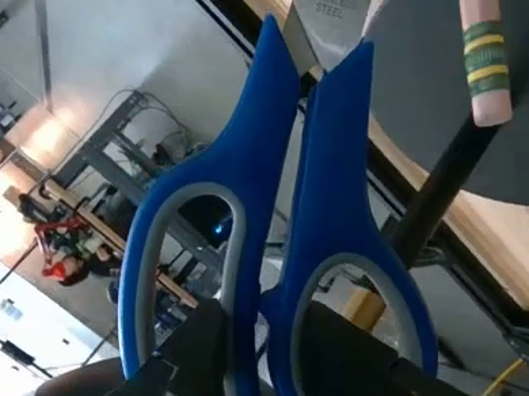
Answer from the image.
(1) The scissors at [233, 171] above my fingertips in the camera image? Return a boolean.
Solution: true
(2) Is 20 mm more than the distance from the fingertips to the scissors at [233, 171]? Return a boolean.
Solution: false
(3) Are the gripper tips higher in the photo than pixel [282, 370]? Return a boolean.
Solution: true
